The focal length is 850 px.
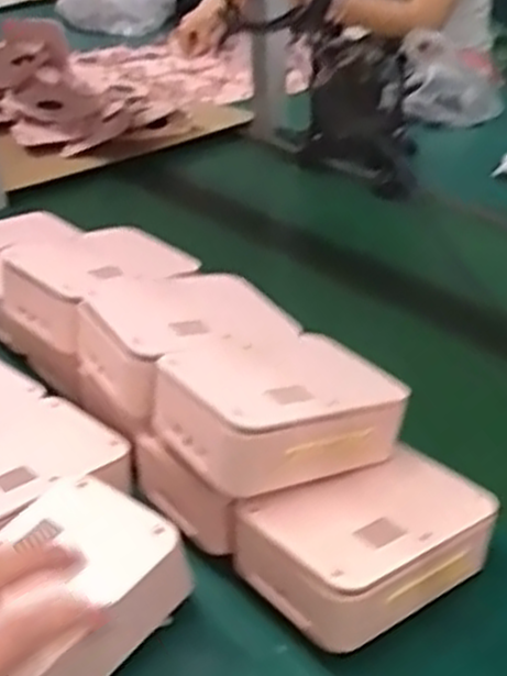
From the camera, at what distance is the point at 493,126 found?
48.85 inches

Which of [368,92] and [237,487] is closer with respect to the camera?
[237,487]

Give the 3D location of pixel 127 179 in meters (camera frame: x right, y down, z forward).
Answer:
(-0.165, -0.204, 1.131)

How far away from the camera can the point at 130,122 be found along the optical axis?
1.191 meters

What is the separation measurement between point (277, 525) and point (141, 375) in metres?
0.123

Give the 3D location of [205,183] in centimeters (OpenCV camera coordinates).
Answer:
(-6.6, -20.7, 117.5)

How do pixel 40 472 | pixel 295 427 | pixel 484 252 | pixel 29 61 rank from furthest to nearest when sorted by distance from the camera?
pixel 29 61, pixel 484 252, pixel 40 472, pixel 295 427

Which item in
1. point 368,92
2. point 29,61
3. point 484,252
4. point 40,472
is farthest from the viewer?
point 29,61

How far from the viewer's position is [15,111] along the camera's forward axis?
1.253 meters

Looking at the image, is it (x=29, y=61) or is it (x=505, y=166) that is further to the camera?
(x=29, y=61)

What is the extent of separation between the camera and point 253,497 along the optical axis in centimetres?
47.6

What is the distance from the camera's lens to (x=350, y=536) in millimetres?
456

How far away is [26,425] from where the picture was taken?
1.873 feet

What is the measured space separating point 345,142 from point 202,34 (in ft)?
2.090

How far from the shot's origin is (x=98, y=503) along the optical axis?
49.1 centimetres

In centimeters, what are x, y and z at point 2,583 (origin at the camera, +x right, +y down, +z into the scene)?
(-11.6, 11.3, 38.0)

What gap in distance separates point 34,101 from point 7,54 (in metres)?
0.181

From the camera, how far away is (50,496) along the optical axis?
0.501 m

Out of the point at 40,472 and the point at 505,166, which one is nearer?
the point at 40,472

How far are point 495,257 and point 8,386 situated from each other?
57.3cm

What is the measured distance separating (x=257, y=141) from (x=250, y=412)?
85.9 cm

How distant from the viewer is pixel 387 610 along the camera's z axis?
17.35 inches

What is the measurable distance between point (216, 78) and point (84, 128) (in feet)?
1.261
